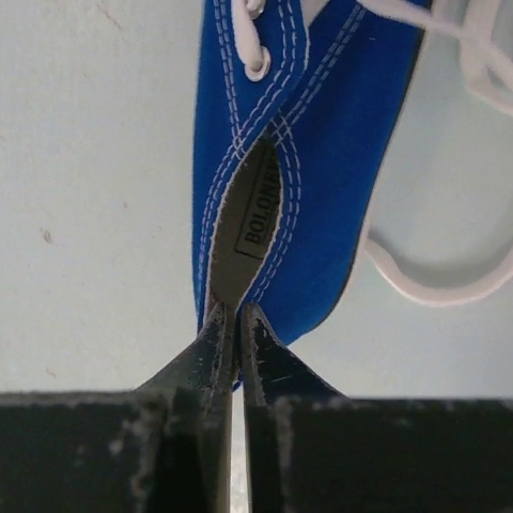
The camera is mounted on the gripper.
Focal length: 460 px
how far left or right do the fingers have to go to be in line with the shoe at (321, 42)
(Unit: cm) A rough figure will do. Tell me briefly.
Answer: My estimate is 3 cm right.
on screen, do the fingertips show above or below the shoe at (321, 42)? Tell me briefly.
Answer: In the image, the fingertips are below the shoe at (321, 42).
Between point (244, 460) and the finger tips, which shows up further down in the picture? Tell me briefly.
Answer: In the picture, point (244, 460) appears further down.
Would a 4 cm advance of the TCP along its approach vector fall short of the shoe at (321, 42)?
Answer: Yes
